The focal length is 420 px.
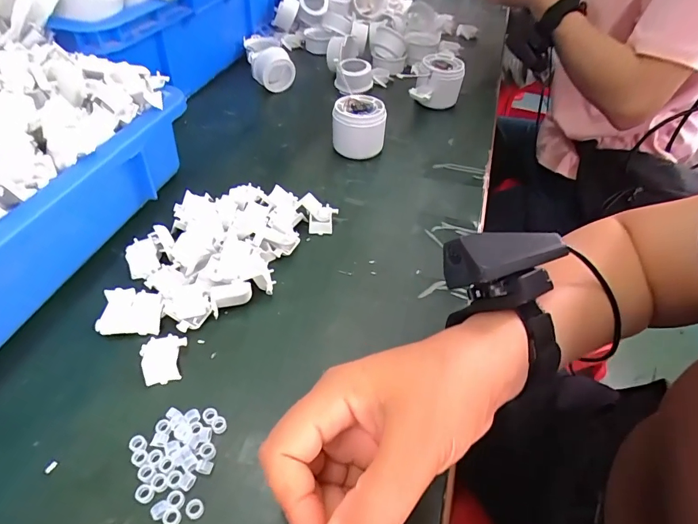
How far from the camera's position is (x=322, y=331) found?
0.32 m

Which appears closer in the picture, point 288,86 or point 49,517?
point 49,517

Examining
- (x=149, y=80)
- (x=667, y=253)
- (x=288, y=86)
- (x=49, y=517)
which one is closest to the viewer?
(x=49, y=517)

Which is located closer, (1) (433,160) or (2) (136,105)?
(2) (136,105)

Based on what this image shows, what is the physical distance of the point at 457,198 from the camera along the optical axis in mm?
437

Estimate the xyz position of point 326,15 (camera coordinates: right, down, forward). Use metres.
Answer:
(-0.036, -0.396, 0.672)

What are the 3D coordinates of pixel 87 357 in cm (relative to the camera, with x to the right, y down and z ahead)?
(-18.0, 6.6, 28.7)

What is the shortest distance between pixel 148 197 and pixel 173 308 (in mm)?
125

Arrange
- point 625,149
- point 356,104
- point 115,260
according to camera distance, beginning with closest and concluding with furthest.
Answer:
1. point 115,260
2. point 356,104
3. point 625,149

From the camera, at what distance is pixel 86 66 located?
32.8 centimetres

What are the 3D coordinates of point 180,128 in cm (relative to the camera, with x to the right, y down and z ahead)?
(-20.5, -16.3, 50.8)

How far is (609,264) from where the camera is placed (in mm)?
300

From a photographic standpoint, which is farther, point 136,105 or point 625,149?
point 625,149

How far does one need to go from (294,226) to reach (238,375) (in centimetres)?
14.3

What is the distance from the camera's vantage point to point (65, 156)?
0.985ft

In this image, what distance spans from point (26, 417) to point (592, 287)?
371mm

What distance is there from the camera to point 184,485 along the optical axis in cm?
23.6

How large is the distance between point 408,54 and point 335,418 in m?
0.60

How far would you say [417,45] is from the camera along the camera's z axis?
2.062 ft

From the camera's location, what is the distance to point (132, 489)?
0.23 metres

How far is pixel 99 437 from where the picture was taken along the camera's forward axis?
9.93 inches

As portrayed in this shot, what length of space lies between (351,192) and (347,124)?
0.243 feet

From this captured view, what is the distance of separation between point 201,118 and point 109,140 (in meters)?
0.22
